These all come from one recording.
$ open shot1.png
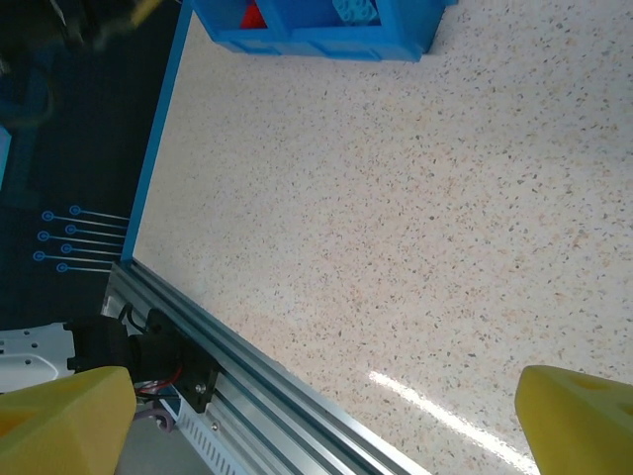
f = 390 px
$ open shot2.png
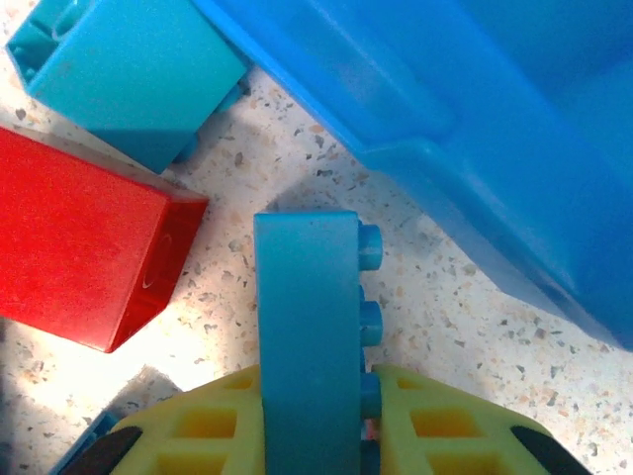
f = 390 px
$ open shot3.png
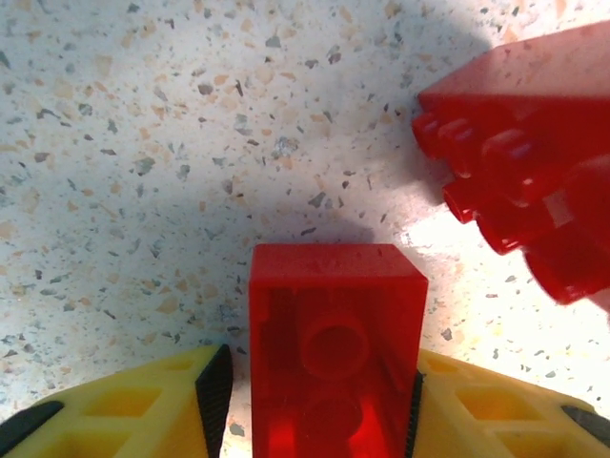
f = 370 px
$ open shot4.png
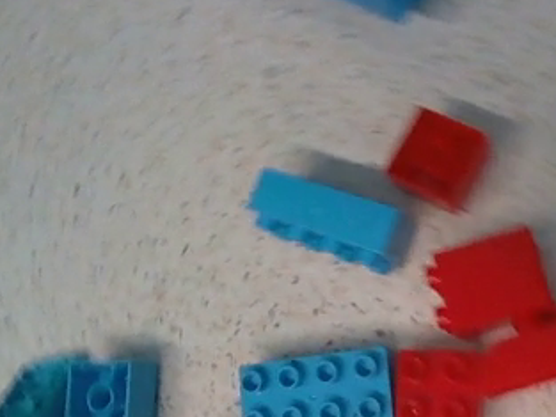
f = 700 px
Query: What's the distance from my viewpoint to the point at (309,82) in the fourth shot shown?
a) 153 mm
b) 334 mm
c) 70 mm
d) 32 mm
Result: b
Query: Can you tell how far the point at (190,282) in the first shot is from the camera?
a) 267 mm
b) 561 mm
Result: b
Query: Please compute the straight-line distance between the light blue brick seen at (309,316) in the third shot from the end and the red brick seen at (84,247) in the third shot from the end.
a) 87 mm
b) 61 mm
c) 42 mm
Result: c
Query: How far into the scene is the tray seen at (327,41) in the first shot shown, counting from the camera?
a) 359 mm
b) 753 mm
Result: a
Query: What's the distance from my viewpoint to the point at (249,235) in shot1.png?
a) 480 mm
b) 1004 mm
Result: a
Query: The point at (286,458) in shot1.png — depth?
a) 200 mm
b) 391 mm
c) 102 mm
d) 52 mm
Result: b
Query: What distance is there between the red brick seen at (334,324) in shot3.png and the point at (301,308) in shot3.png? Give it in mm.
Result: 6 mm
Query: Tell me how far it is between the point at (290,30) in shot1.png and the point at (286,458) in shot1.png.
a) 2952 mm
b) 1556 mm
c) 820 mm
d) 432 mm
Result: d
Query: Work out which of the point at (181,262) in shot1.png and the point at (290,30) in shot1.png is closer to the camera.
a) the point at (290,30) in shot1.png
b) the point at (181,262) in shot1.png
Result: a
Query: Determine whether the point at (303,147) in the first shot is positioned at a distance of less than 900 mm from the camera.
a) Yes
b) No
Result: a
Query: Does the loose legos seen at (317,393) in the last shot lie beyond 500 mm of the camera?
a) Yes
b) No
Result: b
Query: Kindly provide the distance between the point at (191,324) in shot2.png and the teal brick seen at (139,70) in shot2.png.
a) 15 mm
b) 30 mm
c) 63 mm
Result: c
